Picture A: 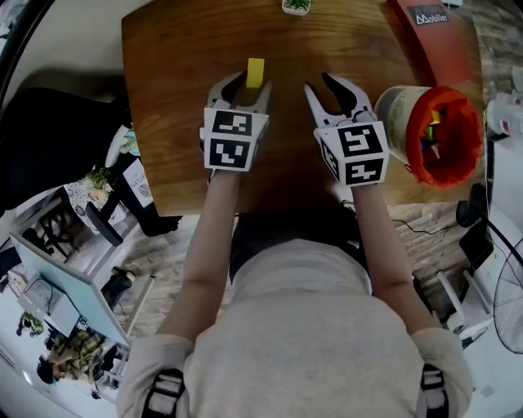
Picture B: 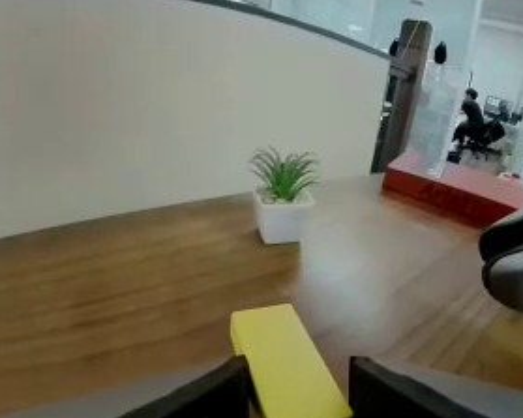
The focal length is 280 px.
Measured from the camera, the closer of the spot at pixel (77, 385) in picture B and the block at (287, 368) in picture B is the block at (287, 368) in picture B.
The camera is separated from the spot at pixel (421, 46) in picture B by 49.3 inches.
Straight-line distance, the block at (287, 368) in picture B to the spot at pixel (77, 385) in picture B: 5.2 inches.
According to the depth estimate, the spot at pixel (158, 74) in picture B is 14.4 inches from the camera.
